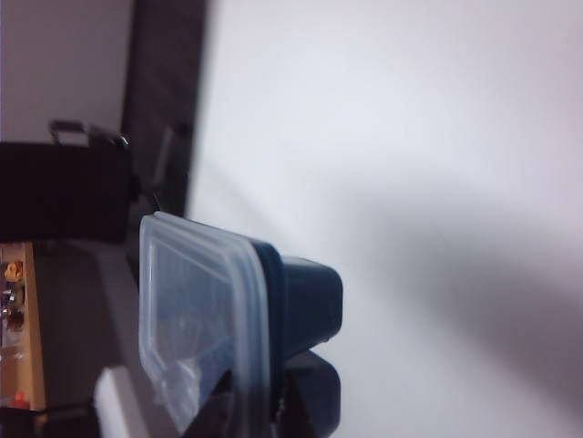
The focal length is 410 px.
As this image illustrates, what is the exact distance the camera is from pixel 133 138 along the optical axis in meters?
3.143

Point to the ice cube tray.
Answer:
(305,297)

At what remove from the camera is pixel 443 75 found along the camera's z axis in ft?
0.690

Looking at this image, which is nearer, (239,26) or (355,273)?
(355,273)

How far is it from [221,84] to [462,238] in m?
0.295

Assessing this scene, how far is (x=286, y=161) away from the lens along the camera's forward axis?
0.321 m

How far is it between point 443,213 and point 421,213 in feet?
0.043

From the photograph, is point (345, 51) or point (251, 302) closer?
point (251, 302)

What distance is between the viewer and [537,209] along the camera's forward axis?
175mm

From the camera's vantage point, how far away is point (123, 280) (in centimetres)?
232.6

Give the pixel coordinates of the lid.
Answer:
(205, 319)

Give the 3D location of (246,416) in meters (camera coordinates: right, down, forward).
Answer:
(-0.011, 0.042, 0.088)

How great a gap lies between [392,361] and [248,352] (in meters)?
0.171

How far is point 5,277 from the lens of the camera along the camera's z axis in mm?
2063

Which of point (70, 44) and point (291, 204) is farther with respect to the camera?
point (70, 44)

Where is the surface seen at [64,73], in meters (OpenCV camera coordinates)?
(-1.582, -0.980, 2.831)

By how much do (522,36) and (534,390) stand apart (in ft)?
0.496

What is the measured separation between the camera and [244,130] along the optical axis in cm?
37.5

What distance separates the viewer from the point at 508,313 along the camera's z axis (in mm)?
185
